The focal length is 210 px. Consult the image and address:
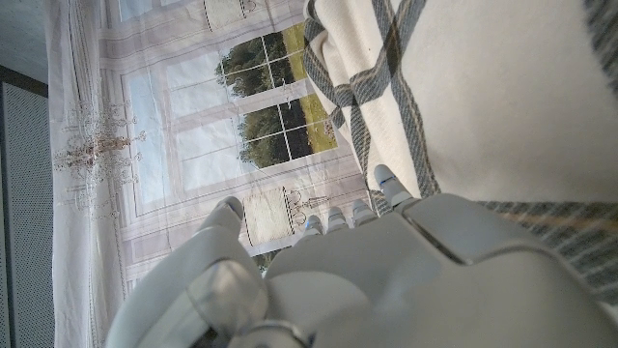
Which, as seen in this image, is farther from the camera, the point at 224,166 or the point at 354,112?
the point at 224,166

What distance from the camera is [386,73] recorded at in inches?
9.77

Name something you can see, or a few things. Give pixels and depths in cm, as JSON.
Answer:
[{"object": "scarf", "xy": [483, 87], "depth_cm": 12.3}]

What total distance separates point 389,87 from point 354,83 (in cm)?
6.9

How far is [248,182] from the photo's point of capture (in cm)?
54.7

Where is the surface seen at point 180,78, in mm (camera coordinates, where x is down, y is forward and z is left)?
(-263, 609, 352)

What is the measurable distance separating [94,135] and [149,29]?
0.328 metres

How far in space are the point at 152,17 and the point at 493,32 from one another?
34.01 inches

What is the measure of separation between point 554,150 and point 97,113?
883mm

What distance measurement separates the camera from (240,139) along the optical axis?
566mm

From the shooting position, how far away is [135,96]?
0.616m

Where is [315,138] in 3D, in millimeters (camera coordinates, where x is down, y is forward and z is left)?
(-98, 557, -29)

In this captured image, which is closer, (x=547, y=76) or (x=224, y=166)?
(x=547, y=76)

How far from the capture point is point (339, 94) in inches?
15.30

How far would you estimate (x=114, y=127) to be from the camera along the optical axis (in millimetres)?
604

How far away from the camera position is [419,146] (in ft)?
0.693

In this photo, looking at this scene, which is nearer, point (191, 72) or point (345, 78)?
point (345, 78)

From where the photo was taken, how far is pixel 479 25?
0.115 m
